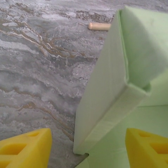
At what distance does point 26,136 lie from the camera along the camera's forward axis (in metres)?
0.08

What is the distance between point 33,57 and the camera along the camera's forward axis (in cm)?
15.6

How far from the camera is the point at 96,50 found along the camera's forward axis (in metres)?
0.19

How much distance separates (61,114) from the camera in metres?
0.13

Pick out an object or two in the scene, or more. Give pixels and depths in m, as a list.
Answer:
- table (25, 70): 0.145 m
- wooden stick (99, 26): 0.211 m
- paper box (112, 87): 0.056 m

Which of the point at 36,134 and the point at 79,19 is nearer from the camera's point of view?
the point at 36,134

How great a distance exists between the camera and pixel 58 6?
0.22 m

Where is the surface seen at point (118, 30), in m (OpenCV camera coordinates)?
(0.016, -0.024, 0.062)

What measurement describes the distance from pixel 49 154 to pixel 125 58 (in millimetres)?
78

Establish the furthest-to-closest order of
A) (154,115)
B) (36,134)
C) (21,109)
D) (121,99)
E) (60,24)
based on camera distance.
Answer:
(60,24)
(154,115)
(21,109)
(36,134)
(121,99)

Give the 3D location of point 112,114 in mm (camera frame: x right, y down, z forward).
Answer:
(13, 13, 60)

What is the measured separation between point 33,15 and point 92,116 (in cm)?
18.0

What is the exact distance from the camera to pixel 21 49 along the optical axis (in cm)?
15.8

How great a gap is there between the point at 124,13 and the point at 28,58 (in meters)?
0.12

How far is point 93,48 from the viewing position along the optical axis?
18.9cm

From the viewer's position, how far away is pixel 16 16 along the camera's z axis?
0.18 meters

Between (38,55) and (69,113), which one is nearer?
(69,113)

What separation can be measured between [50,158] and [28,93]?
6.2 cm
